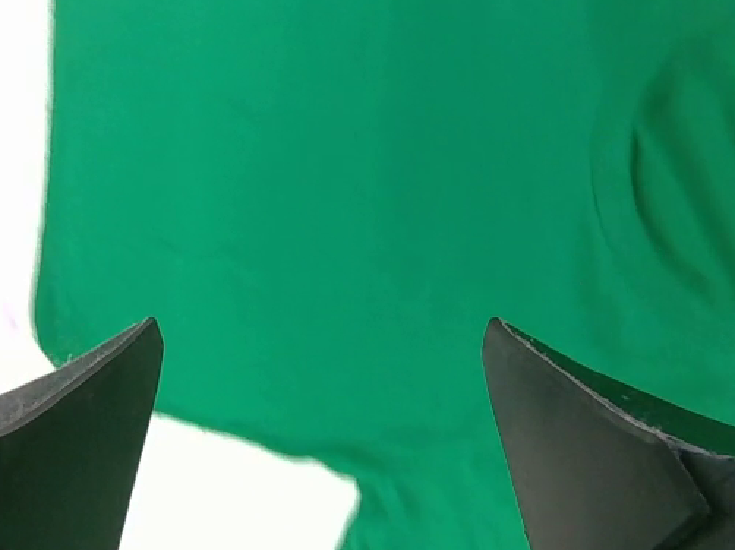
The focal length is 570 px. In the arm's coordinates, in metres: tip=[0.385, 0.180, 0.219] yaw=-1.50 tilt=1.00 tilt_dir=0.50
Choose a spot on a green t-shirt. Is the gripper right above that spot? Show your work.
Green t-shirt: at (355, 132)
Spot straight below the gripper: (516, 296)
Gap right in the picture ≈ -0.102 m
Gap up in the picture ≈ 0.103 m
Picture right, in the arm's axes = (cos(yaw), sin(yaw)) = (cos(-1.50), sin(-1.50)) = (0.071, -0.997)
Picture up, in the arm's axes = (-sin(yaw), cos(yaw)) = (0.997, 0.071)
Move = gap right · picture right + gap up · picture up = -0.102 · (0.071, -0.997) + 0.103 · (0.997, 0.071) = (0.095, 0.109) m
Goal = tip + move = (0.385, 0.180) + (0.095, 0.109) = (0.480, 0.289) m
Distance to move = √(0.095² + 0.109²) = 0.145 m
Lined up (within 0.02 m)? 0.145 ≥ 0.02, so no
